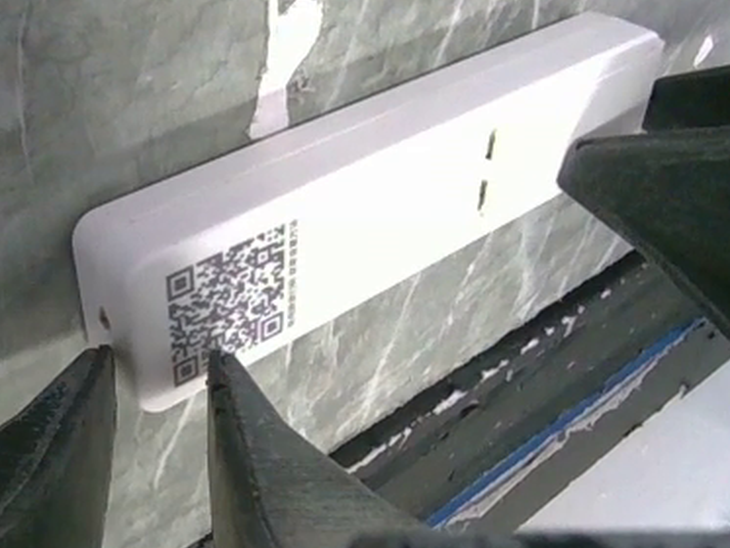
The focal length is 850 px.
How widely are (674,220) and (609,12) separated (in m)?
0.069

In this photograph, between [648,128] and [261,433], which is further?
[648,128]

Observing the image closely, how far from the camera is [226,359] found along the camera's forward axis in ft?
0.441

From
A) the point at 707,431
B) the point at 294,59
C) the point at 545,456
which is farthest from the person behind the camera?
the point at 707,431

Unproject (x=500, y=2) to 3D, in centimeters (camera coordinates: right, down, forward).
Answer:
(2.9, -6.1, 19.9)

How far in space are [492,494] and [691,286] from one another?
0.534 feet

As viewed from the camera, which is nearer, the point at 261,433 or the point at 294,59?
the point at 261,433

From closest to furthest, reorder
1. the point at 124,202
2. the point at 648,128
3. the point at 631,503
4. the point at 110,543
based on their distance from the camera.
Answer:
the point at 124,202 → the point at 110,543 → the point at 648,128 → the point at 631,503

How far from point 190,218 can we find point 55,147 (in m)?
0.025

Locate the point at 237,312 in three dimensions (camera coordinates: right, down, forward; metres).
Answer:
(-0.023, 0.007, 0.149)

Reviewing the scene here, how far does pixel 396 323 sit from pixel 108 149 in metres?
0.115

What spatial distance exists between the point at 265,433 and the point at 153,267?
0.041m

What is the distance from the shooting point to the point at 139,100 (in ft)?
0.457

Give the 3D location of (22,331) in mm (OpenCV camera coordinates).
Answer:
(-61, 10, 144)

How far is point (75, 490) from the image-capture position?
10.0 cm

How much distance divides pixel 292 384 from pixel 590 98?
0.096m

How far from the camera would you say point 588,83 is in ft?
0.652

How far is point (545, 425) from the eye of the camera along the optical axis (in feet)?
1.149

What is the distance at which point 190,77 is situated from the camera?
14.5 centimetres

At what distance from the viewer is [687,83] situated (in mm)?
231

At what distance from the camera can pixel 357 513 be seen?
81 mm

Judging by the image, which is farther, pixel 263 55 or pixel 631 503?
pixel 631 503

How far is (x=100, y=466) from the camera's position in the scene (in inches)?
5.06
